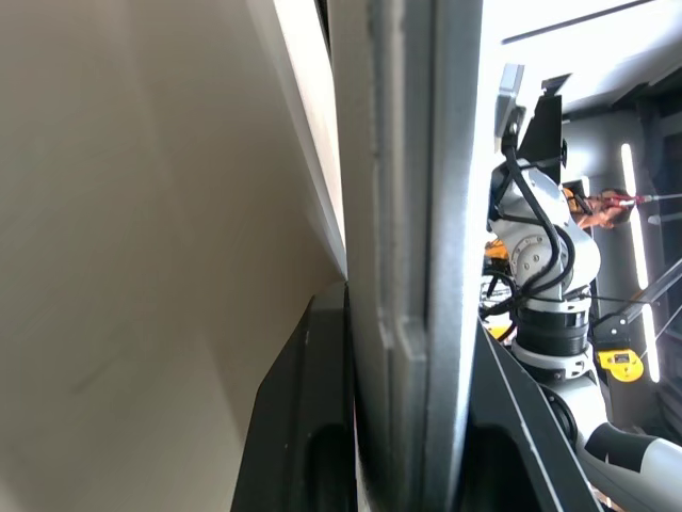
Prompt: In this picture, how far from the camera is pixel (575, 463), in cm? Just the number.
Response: 5.9

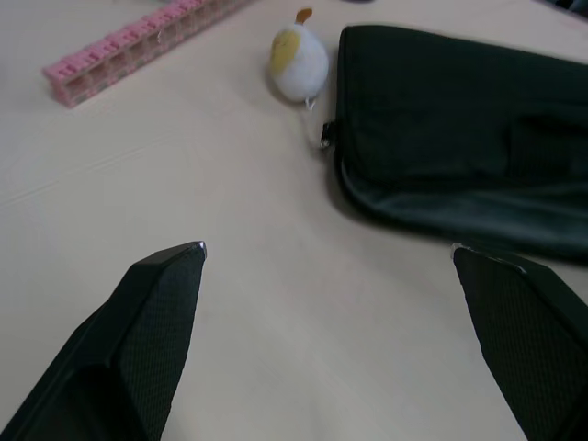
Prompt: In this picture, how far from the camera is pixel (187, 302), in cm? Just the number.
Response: 8.7

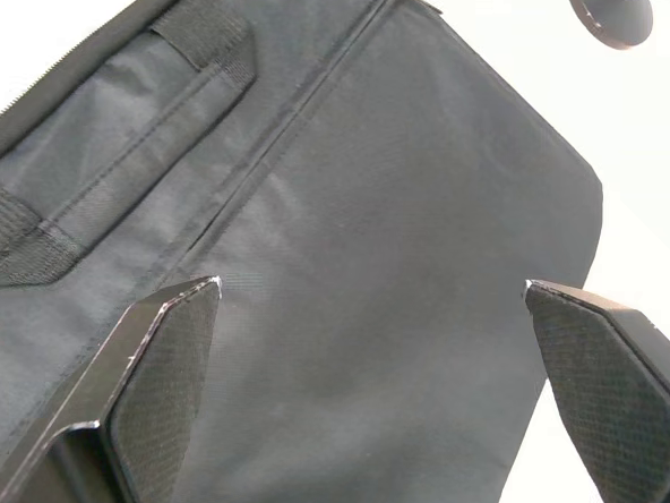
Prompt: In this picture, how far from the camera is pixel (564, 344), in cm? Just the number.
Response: 8.9

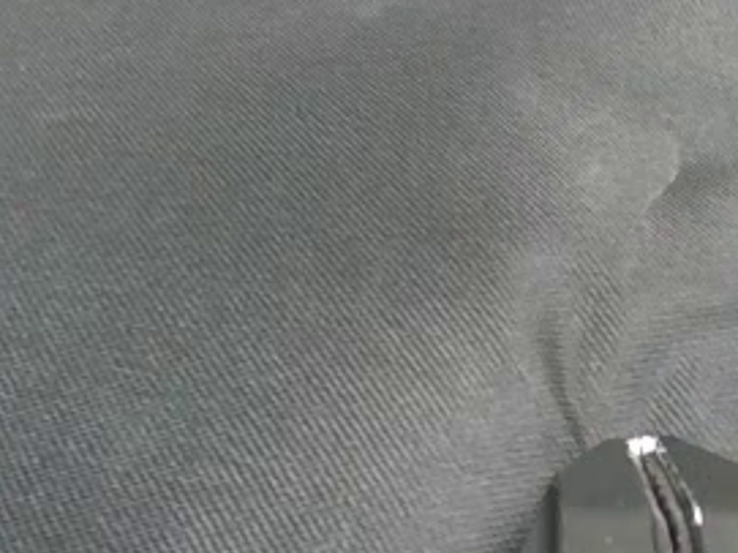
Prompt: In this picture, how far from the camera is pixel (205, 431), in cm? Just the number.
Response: 9.9

